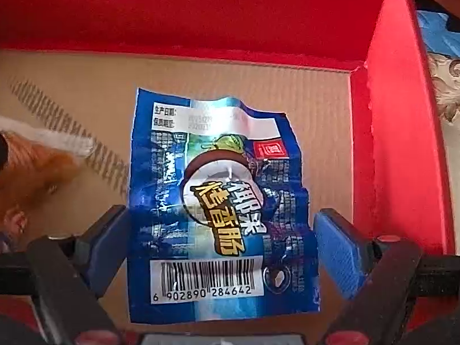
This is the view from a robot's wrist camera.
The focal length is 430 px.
Is the blue sausage packet thinner than 3 centimeters in width? no
Which way in the image, up or down, should the robot move the blue sausage packet to put it at the cardboard box at (53, 43)? up
Relative to the cardboard box at (53, 43), which way is the blue sausage packet in the photo: right or left? right
Would carrying the blue sausage packet to the cardboard box at (53, 43) move it farther from the camera or closer to the camera? farther
